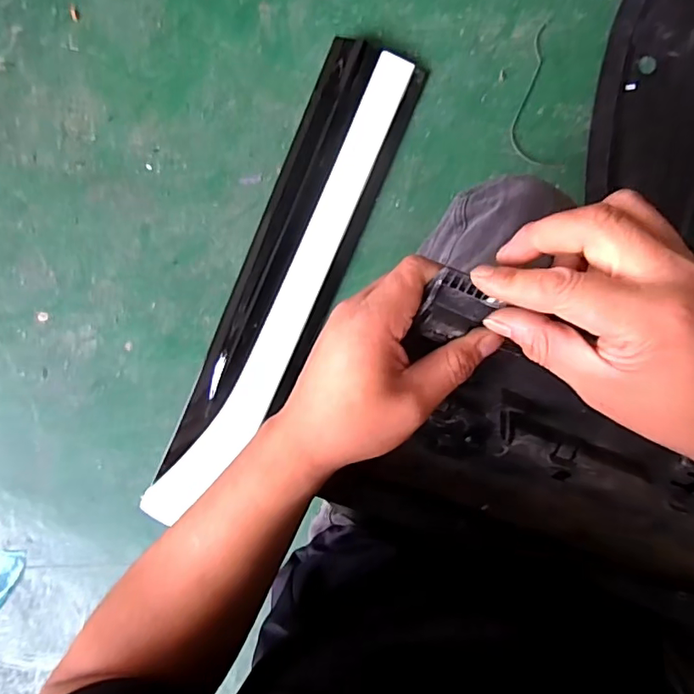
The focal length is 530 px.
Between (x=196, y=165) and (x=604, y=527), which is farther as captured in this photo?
(x=196, y=165)

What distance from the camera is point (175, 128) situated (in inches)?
44.57

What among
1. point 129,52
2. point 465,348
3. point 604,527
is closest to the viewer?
point 465,348

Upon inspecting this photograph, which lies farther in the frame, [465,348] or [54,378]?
[54,378]

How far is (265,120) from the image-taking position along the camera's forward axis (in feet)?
3.612

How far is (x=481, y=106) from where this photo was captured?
1.068 metres

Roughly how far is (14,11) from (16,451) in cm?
96.1

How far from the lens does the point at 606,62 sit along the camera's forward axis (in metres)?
1.031

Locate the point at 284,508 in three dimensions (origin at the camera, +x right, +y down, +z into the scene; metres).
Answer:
(-0.037, 0.096, 0.313)

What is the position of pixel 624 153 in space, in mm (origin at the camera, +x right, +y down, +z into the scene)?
(550, -383, 1050)

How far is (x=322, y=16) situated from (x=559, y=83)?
1.641 ft

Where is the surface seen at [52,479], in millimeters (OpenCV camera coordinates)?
(-618, 278, 1107)

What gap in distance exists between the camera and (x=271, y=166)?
3.572ft

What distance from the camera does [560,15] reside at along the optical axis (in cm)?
105.0

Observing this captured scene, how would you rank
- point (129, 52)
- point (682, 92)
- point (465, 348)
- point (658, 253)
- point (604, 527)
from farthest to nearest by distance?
1. point (129, 52)
2. point (682, 92)
3. point (604, 527)
4. point (465, 348)
5. point (658, 253)

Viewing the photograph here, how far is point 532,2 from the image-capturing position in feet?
3.474

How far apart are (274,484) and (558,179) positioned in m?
0.956

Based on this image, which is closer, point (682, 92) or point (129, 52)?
point (682, 92)

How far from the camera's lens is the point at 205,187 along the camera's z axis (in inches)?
43.75

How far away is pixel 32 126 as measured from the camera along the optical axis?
1151 mm

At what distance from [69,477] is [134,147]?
71.4cm

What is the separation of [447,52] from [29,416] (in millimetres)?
1155

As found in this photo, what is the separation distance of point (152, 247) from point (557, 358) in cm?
101.9
